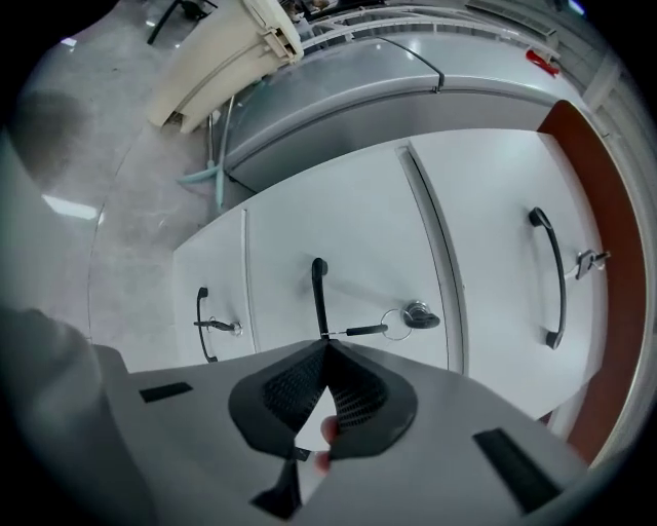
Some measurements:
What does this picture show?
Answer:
A wide-angle view from a gripper facing a white cabinet with three drawers, each with a black handle and a lock with keys.
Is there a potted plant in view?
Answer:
No, there isn't one.
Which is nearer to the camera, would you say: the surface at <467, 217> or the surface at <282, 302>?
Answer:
surface at <467, 217>
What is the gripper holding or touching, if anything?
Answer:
Its tips are at the middle drawer's black handle and a dangling key, but it's unclear whether it is gripping either.
